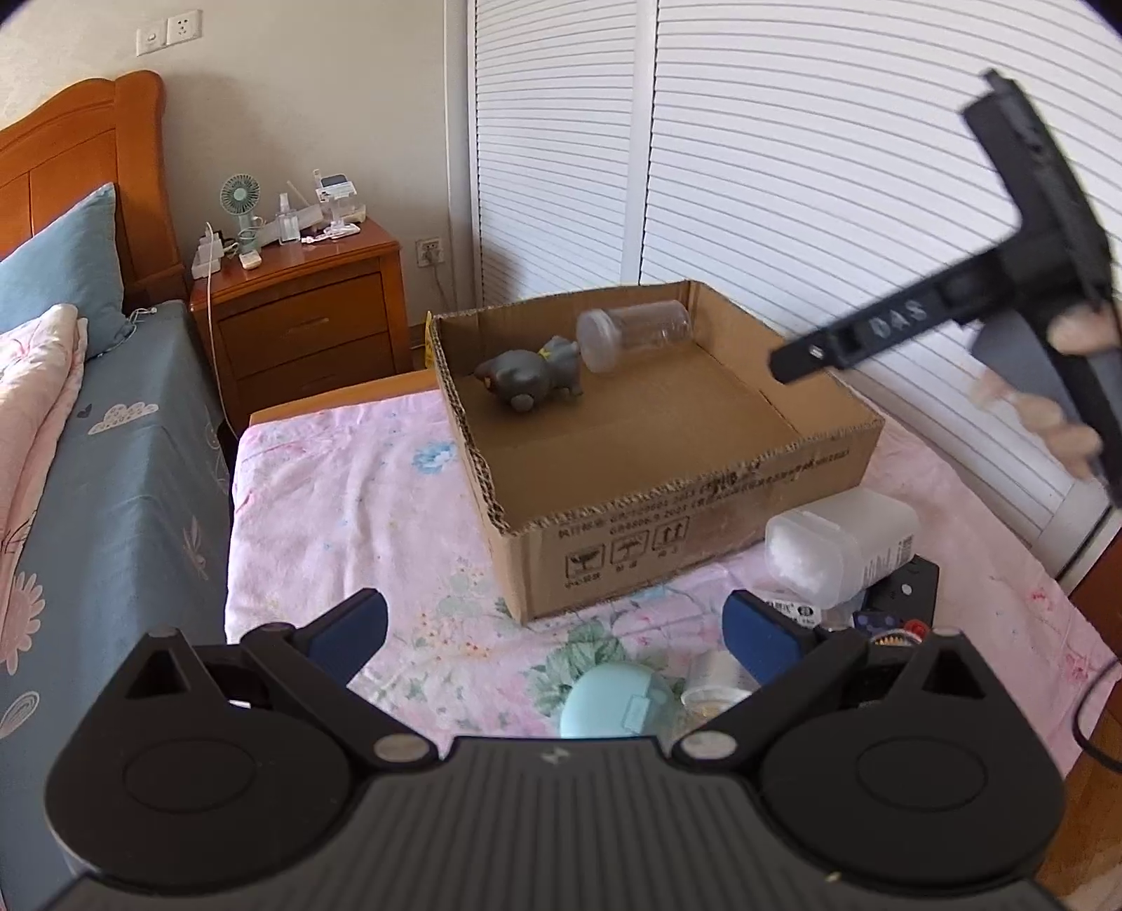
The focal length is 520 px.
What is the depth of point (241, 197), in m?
0.920
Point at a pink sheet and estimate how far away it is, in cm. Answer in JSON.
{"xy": [344, 497], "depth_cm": 34.5}
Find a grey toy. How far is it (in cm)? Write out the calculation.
Location: (524, 378)
Edges: (523, 350), (539, 403)
Size in the image = √((539 − 523)² + (403 − 350)²) = 55 px
True size ≈ 4.1 cm
Distance from the camera = focal length × true size / size in the image = 520 × 4.1 / 55 = 38.8 cm
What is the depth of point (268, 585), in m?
0.286
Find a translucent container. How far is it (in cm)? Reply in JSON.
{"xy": [827, 549], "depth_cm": 25.1}
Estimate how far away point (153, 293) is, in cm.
86.9
